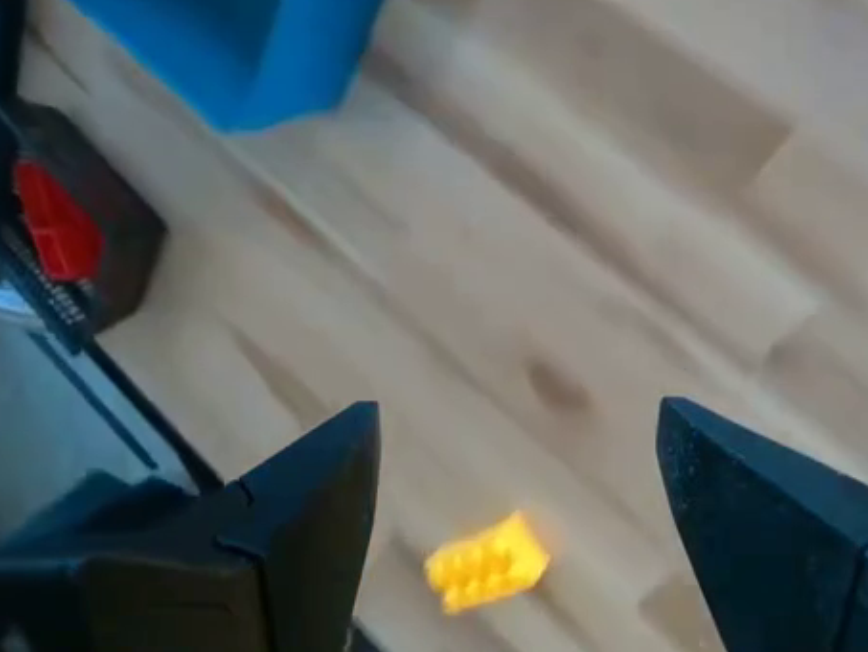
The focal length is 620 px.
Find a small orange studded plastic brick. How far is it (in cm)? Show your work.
Pixel: (489, 566)
Endpoints: (475, 538), (502, 597)
Apparent size = √((502 − 475)² + (597 − 538)²) = 65 px
True size ≈ 3.5 cm
Depth = focal length × true size ÷ apparent size = 620 × 3.5 ÷ 65 = 33.4 cm
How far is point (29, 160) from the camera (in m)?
0.44
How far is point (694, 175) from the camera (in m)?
0.25
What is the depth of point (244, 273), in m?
0.39
